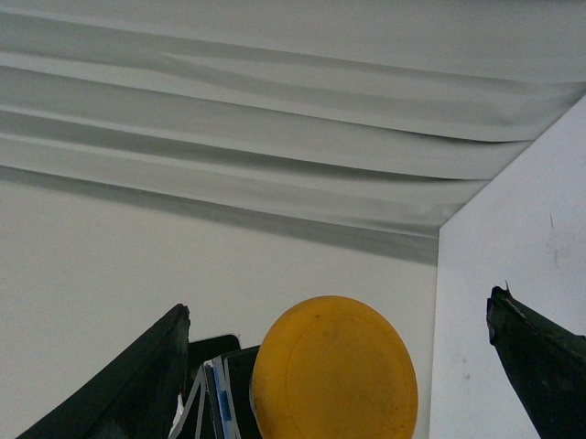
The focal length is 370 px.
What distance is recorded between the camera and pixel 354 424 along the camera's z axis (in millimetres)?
80

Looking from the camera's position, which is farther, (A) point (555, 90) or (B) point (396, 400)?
(A) point (555, 90)

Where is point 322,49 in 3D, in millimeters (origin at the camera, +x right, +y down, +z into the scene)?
(31, -187, 388)

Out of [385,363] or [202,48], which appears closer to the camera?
[385,363]

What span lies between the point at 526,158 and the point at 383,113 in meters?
0.24

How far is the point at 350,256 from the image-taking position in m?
0.86

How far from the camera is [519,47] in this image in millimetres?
365

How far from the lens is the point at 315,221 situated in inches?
35.03

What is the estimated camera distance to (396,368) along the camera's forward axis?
0.09 metres

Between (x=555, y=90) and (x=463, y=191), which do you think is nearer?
(x=555, y=90)

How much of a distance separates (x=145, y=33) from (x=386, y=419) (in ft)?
1.55

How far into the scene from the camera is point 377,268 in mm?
856

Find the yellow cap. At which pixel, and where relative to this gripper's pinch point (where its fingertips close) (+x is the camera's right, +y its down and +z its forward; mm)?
[333,371], offset (1, 11, -18)

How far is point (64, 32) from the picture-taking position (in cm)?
44.2

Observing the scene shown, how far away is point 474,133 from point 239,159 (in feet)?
1.27

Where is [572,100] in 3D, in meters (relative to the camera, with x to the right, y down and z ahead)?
(0.344, -0.153, 0.446)

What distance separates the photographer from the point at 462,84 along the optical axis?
0.43 m

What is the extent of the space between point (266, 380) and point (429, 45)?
389 millimetres
